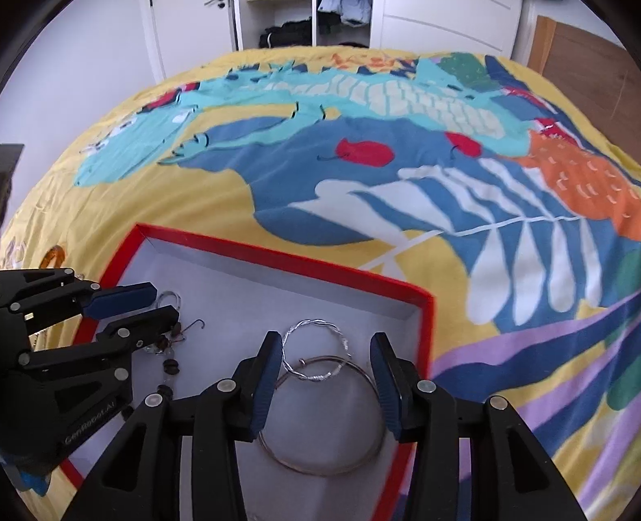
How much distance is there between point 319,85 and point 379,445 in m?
0.506

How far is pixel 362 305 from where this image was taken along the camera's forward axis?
0.462 feet

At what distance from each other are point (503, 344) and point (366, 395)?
0.094 metres

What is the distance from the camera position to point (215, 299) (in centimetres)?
15.4

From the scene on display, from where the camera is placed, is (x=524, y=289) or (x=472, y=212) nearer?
(x=524, y=289)

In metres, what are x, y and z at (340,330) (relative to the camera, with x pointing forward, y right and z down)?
(0.141, 0.012, 0.040)

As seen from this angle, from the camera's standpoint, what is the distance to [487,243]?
16.8 cm

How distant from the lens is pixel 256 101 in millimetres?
343

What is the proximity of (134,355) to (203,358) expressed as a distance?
5.9cm

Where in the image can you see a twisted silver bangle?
(316, 351)

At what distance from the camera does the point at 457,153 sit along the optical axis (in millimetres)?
243

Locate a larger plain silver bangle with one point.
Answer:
[320,416]

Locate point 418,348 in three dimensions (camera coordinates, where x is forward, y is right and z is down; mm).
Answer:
(110, 47, 43)

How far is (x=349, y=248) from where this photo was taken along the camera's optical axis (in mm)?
163

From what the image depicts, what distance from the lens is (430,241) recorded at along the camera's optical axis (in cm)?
15.9

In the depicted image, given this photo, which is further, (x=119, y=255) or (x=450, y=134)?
(x=450, y=134)

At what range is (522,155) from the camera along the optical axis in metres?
0.257

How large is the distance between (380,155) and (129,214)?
0.272 meters

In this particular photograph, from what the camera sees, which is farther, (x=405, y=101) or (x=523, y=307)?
(x=405, y=101)
